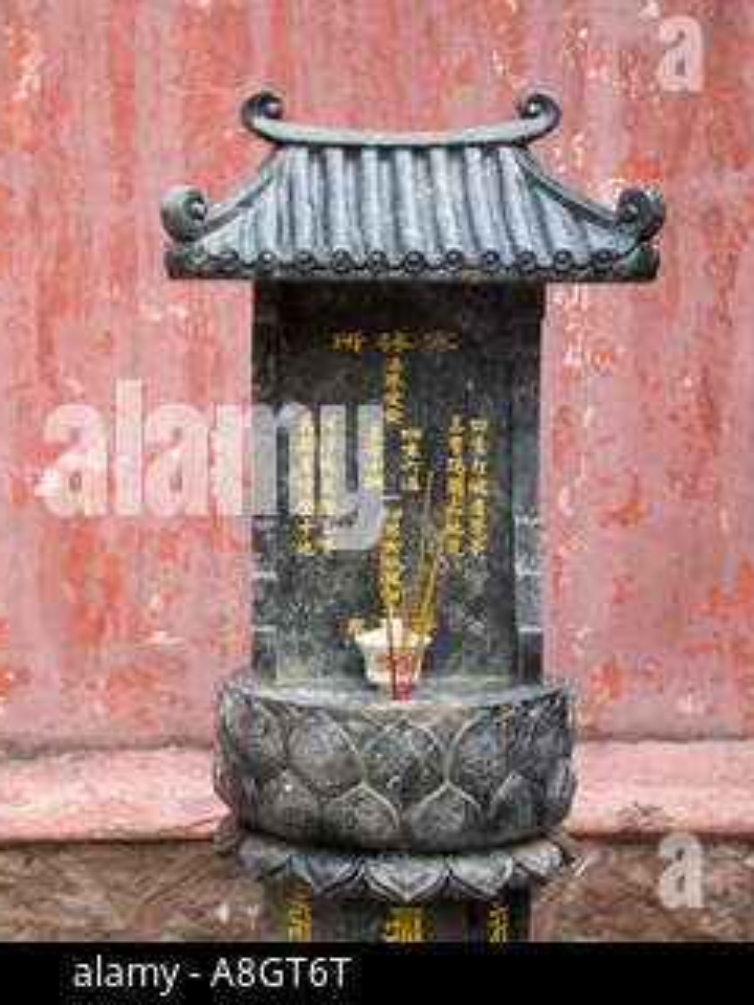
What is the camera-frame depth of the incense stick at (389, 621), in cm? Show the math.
Edges: (386, 547), (392, 698)
True span across the line of sight ≈ 35.5 cm
Span in pixels = √((392 − 386)² + (698 − 547)²) = 151 px
Focal length ≈ 1730 px
Depth = focal length × true span / span in pixels = 1730 × 35.5 / 151 = 406.7 cm
